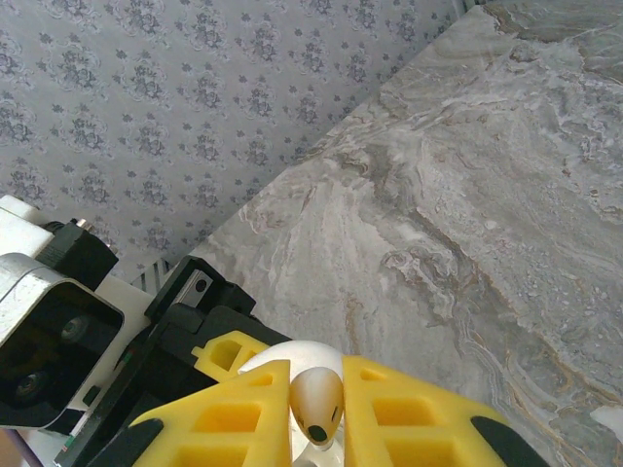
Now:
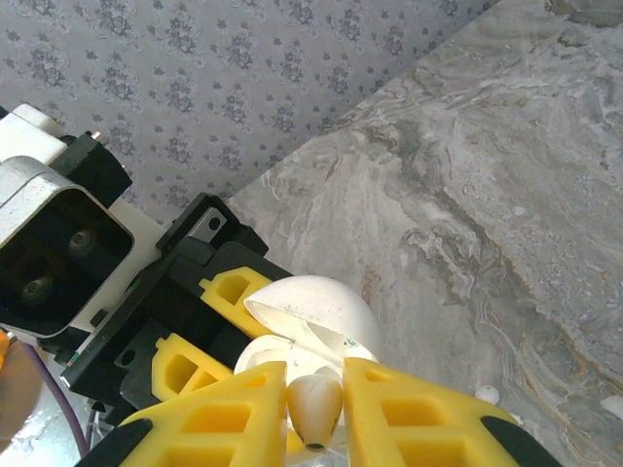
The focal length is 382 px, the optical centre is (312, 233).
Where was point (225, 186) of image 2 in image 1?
[204, 224]
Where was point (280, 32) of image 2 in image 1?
[245, 70]
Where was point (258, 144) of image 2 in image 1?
[233, 179]
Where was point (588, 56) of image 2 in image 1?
[539, 70]
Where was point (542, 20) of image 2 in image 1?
[493, 39]
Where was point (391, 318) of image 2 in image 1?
[377, 346]
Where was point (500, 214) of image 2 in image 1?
[473, 230]
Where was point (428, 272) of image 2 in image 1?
[409, 295]
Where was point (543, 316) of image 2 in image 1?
[525, 330]
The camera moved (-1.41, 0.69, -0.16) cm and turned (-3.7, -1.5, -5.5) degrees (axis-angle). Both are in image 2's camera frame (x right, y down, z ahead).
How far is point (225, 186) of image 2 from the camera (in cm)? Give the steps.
In image 1: (204, 224)
Lens distortion: small
Corrected for the turn = (204, 224) rotated by (3.7, 1.5, 5.5) degrees = (217, 190)
Disparity in x = 217 − 225 = -8 px, too small to triangulate
Depth by eye ≈ 69.3 cm
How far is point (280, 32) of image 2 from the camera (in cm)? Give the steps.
In image 1: (245, 70)
Lens distortion: small
Corrected for the turn = (245, 70) rotated by (3.7, 1.5, 5.5) degrees = (271, 35)
Disparity in x = 271 − 280 = -9 px, too small to triangulate
Depth by eye ≈ 58.5 cm
